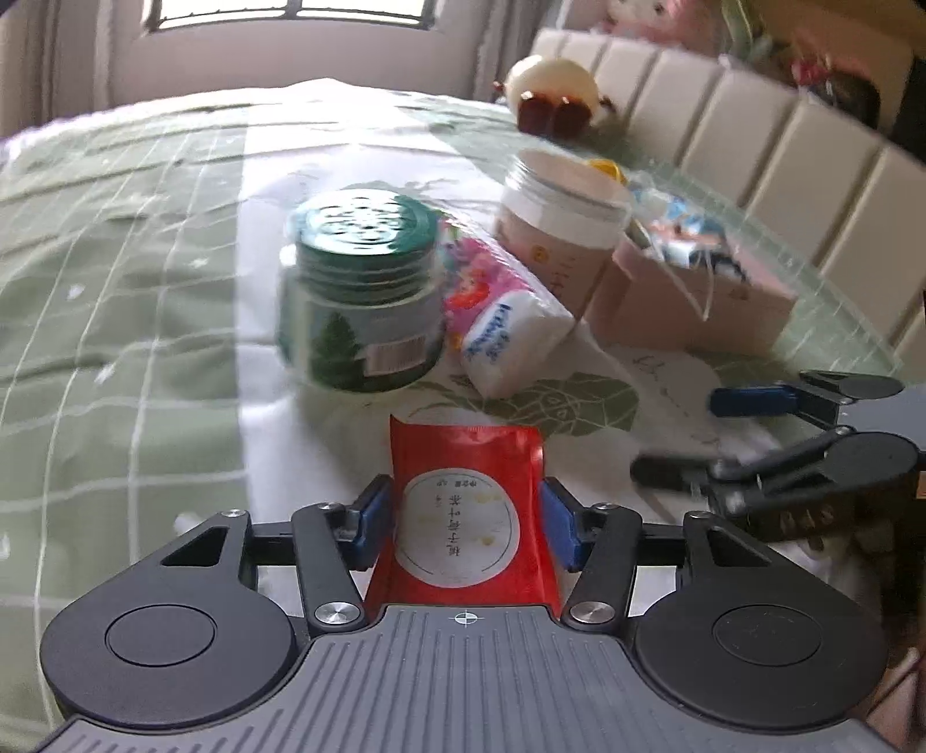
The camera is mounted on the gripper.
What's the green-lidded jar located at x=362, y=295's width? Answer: ~6.8 centimeters
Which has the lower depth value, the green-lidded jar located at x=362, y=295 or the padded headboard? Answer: The green-lidded jar
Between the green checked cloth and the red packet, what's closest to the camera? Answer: The red packet
